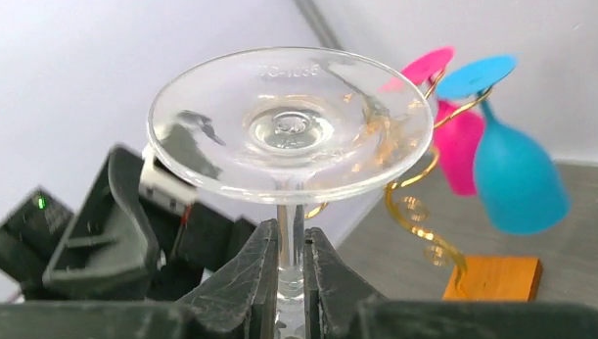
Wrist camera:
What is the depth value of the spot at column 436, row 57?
The depth is 49.9 cm.

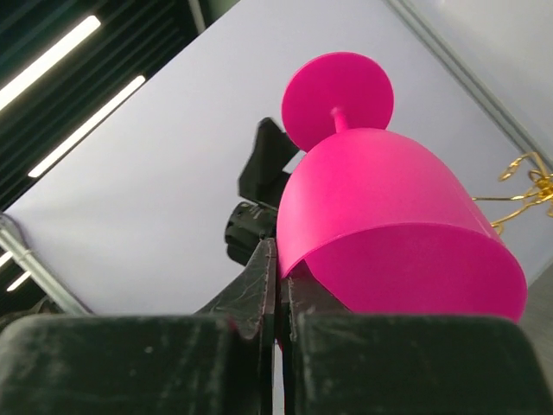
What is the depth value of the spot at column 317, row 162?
The depth is 13.8 cm.

